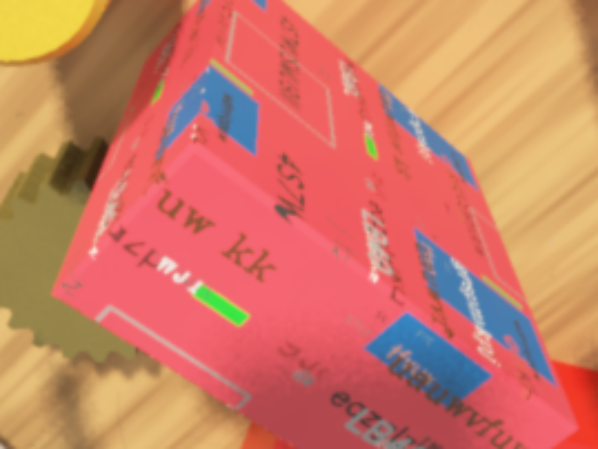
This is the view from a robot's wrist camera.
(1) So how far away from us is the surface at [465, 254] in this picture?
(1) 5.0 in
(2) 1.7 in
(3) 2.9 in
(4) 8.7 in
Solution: (1) 5.0 in
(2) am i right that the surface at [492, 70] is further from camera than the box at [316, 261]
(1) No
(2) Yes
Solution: (2) Yes
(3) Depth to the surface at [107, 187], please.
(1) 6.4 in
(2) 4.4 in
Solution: (2) 4.4 in
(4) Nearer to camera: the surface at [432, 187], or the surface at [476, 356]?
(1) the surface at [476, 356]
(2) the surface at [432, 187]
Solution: (1) the surface at [476, 356]
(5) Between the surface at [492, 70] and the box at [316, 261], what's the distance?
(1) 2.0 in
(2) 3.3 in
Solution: (2) 3.3 in
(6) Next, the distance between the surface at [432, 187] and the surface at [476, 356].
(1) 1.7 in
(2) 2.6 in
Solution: (1) 1.7 in
